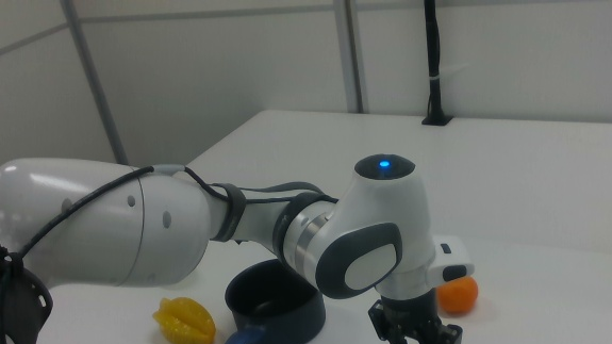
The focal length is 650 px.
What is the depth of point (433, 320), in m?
0.863
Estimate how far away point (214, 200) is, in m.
0.700
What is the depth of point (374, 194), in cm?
71.5
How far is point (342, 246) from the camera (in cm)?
70.2
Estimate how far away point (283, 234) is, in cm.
75.6
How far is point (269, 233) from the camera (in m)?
0.778
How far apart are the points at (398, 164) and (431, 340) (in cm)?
28.9
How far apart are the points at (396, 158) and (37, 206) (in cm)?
39.4
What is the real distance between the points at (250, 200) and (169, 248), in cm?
19.7
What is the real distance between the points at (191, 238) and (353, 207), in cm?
20.7
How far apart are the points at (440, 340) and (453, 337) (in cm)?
5.0
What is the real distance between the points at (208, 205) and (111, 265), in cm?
11.1
